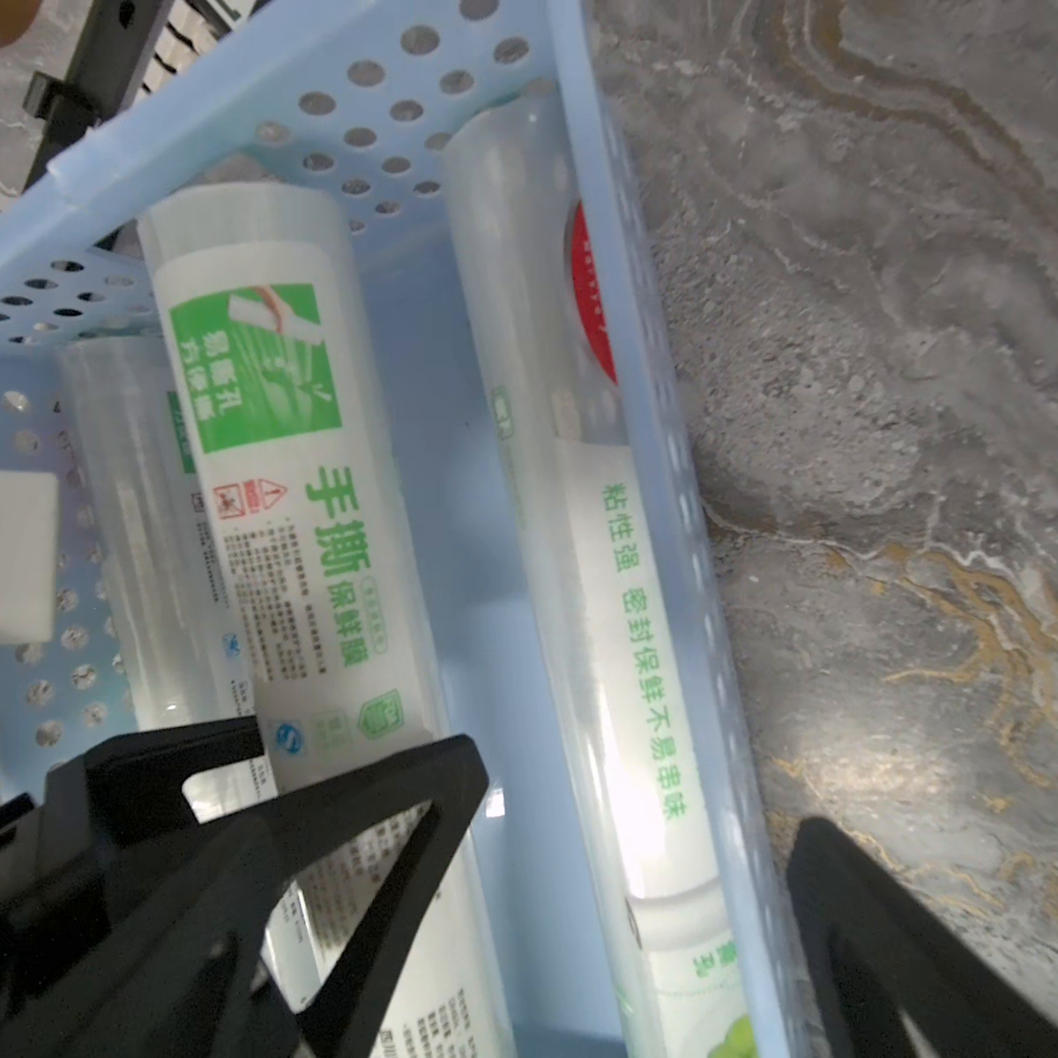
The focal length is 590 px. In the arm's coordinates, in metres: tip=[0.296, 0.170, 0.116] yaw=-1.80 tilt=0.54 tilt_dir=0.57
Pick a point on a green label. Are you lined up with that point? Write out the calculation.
Green label: pixel (249, 336)
Where the gripper would land: (641, 711)
Gap right in the picture ≈ -0.077 m
Gap up in the picture ≈ 0.084 m
Picture right, in the arm's axes = (cos(yaw), sin(yaw)) = (cos(-1.80), sin(-1.80)) = (-0.227, -0.974)
Picture up, in the arm's axes = (-sin(yaw), cos(yaw)) = (0.974, -0.227)
Move = gap right * picture right + gap up * picture up = -0.077 * (-0.227, -0.974) + 0.084 * (0.974, -0.227) = (0.099, 0.056) m
Goal = tip + move = (0.296, 0.170) + (0.099, 0.056) = (0.395, 0.226) m
Length of the move = sqrt(0.099^2 + 0.056^2) = 0.114 m
Lined up (within 0.02 m)? 0.114 >= 0.02, so no
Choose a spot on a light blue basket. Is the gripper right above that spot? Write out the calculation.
Light blue basket: pixel (26, 292)
Where the gripper would land: (641, 711)
Gap right in the picture ≈ -0.189 m
Gap up in the picture ≈ 0.107 m
Picture right, in the arm's axes = (cos(yaw), sin(yaw)) = (cos(-1.80), sin(-1.80)) = (-0.227, -0.974)
Picture up, in the arm's axes = (-sin(yaw), cos(yaw)) = (0.974, -0.227)
Move = gap right * picture right + gap up * picture up = -0.189 * (-0.227, -0.974) + 0.107 * (0.974, -0.227) = (0.147, 0.160) m
Goal = tip + move = (0.296, 0.170) + (0.147, 0.160) = (0.443, 0.330) m
Length of the move = sqrt(0.147^2 + 0.160^2) = 0.217 m
Lined up (within 0.02 m)? 0.217 >= 0.02, so no
